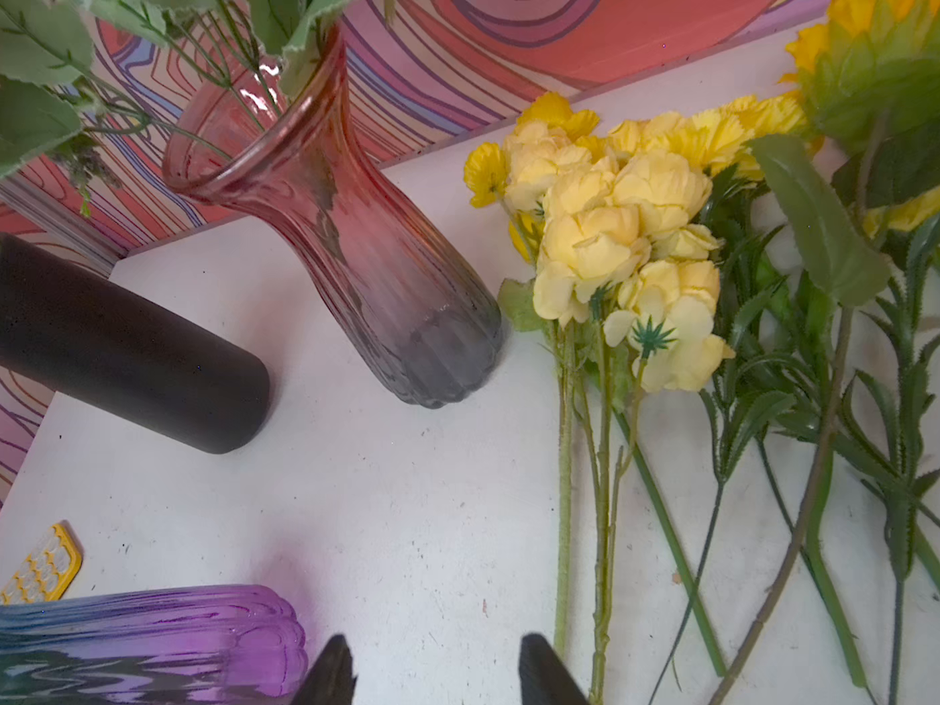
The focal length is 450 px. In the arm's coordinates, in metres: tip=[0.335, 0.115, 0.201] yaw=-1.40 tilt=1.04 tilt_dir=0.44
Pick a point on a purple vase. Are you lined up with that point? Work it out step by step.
Purple vase: at (124, 662)
Where the gripper would land if lowered vertically: (578, 671)
Gap right in the picture ≈ -0.206 m
Gap up in the picture ≈ 0.002 m
Picture right, in the arm's axes = (cos(yaw), sin(yaw)) = (cos(-1.40), sin(-1.40)) = (0.170, -0.985)
Picture up, in the arm's axes = (-sin(yaw), cos(yaw)) = (0.985, 0.170)
Move = gap right × picture right + gap up × picture up = -0.206 × (0.170, -0.985) + 0.002 × (0.985, 0.170) = (-0.033, 0.203) m
Goal = tip + move = (0.335, 0.115) + (-0.033, 0.203) = (0.302, 0.318) m
Length of the move = √((-0.033)² + 0.203²) = 0.206 m
Lined up (within 0.02 m)? 0.206 ≥ 0.02, so no
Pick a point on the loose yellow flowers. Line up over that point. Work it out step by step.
Loose yellow flowers: at (627, 231)
Where the gripper would land if lowered vertically: (578, 671)
Gap right in the picture ≈ 0.068 m
Gap up in the picture ≈ 0.187 m
Picture right, in the arm's axes = (cos(yaw), sin(yaw)) = (cos(-1.40), sin(-1.40)) = (0.170, -0.985)
Picture up, in the arm's axes = (-sin(yaw), cos(yaw)) = (0.985, 0.170)
Move = gap right × picture right + gap up × picture up = 0.068 × (0.170, -0.985) + 0.187 × (0.985, 0.170) = (0.196, -0.035) m
Goal = tip + move = (0.335, 0.115) + (0.196, -0.035) = (0.531, 0.080) m
Length of the move = √(0.196² + (-0.035)²) = 0.199 m
Already lined up (within 0.02 m)? 0.199 ≥ 0.02, so no
